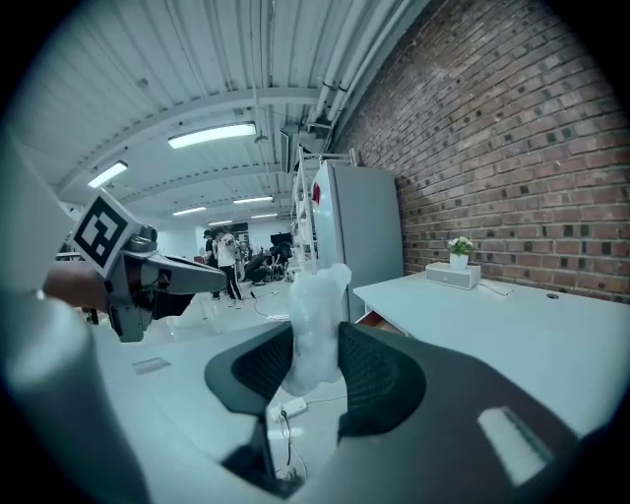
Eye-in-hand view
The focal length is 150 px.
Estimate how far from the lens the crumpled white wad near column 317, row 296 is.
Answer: about 101 mm
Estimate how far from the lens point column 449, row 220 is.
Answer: about 670 mm
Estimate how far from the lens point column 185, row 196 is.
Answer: about 3288 mm
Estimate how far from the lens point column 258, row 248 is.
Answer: about 4088 mm
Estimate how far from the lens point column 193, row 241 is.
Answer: about 3651 mm
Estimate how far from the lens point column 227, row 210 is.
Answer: about 3849 mm
